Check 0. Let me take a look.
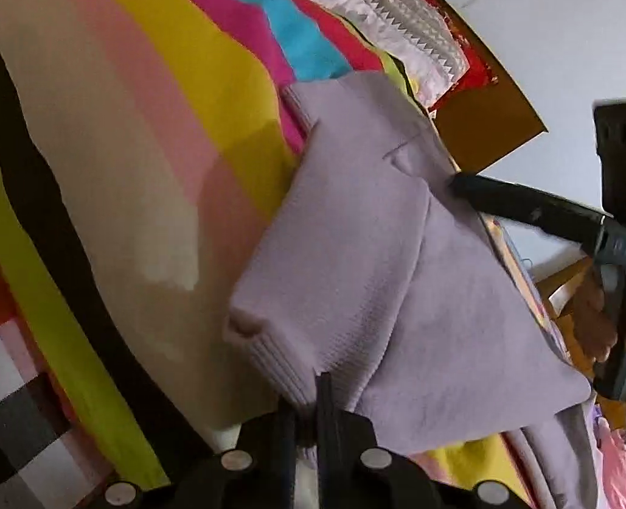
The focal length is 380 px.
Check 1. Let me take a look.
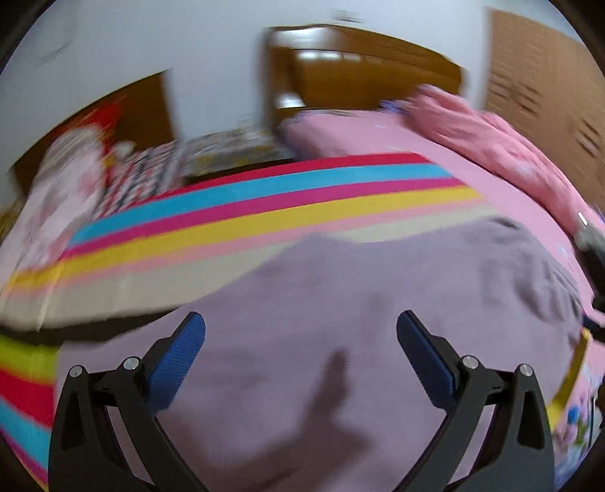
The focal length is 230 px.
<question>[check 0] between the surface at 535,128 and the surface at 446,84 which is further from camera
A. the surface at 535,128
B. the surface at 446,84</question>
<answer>A</answer>
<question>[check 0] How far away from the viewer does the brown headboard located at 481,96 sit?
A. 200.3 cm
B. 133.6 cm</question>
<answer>B</answer>
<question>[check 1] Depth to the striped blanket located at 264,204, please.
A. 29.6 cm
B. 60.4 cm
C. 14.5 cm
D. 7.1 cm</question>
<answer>A</answer>
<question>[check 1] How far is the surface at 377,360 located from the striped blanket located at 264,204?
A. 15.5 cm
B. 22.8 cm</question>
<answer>B</answer>
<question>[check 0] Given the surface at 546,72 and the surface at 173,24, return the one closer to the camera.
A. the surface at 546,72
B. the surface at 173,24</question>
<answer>B</answer>
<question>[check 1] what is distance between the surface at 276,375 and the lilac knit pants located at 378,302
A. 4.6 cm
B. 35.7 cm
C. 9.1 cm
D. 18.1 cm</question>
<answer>C</answer>
